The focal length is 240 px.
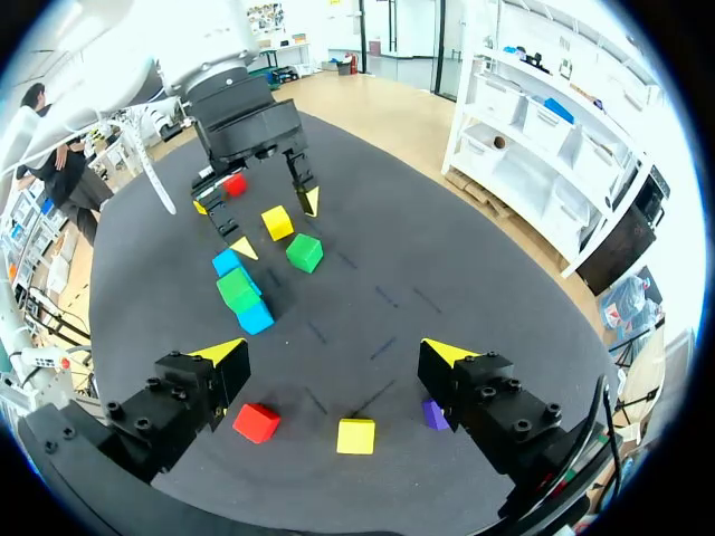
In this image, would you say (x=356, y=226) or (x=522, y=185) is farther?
(x=522, y=185)

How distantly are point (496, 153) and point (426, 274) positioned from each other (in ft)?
4.337

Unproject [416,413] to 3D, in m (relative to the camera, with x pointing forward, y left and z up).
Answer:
(0.188, -0.074, -0.152)

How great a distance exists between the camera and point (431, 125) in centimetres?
197.2

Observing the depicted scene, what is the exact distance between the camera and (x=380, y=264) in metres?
0.284

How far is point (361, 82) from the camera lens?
286.8 centimetres

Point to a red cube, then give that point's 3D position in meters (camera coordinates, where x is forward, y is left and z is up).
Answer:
(257,422), at (0.164, 0.075, -0.145)

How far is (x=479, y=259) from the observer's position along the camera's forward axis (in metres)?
0.279

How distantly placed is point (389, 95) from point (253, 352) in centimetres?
325.9

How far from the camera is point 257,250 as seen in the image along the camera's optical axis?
0.306 meters

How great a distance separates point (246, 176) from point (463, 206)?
0.385 m

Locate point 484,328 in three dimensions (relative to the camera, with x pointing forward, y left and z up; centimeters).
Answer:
(22.9, -16.5, -8.0)

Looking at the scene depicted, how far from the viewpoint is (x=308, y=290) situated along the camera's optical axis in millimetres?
269

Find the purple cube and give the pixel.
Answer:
(434, 415)

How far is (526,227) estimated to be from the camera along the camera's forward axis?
4.013 feet

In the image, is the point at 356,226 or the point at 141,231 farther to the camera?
the point at 141,231

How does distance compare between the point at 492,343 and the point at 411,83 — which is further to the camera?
the point at 411,83

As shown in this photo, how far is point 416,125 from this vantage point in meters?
1.966

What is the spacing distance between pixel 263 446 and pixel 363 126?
2.306 metres

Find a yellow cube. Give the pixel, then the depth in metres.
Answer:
(356, 436), 0.157 metres
